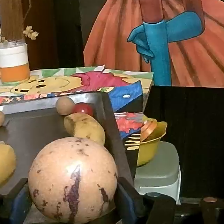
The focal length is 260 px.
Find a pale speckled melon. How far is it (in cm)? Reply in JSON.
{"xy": [73, 180], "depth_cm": 11.7}
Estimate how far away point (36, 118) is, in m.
0.381
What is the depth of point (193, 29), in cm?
75.1
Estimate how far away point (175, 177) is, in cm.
67.6
